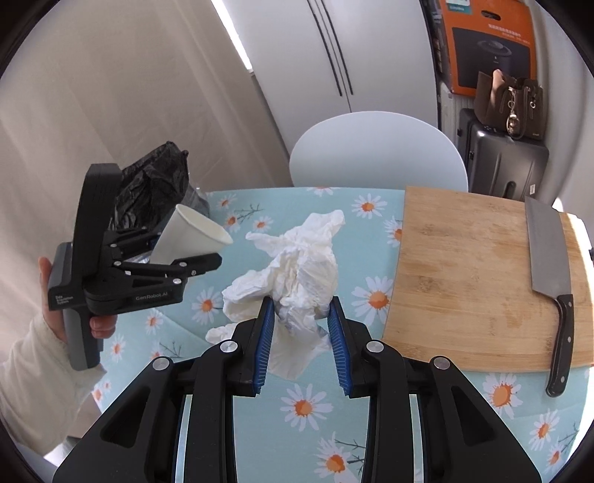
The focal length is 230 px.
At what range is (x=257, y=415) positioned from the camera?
0.204 m

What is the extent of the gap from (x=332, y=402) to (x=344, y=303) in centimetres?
11.7

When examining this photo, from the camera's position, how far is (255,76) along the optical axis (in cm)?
109.3

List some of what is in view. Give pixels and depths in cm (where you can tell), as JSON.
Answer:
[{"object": "cutting board", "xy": [464, 279], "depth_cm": 20.4}, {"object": "cleaver", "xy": [549, 256]}]

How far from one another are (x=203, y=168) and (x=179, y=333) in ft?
2.591

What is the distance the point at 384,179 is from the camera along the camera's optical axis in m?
0.422

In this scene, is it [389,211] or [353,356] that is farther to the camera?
[389,211]

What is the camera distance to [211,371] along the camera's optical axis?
0.062 metres

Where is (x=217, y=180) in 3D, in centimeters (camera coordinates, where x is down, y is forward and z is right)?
(-30.9, 98.4, -36.3)

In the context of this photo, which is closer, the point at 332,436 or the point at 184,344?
the point at 332,436

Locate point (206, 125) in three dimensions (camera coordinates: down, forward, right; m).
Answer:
(-0.538, 0.857, -0.397)

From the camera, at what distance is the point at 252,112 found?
111.8cm

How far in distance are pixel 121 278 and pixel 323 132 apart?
46.5cm

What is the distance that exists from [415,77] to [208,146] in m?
1.069

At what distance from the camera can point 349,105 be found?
1074 millimetres

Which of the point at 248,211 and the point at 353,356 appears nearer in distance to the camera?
the point at 353,356

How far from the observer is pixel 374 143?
408 mm

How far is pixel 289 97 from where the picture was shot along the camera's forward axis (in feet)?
3.761
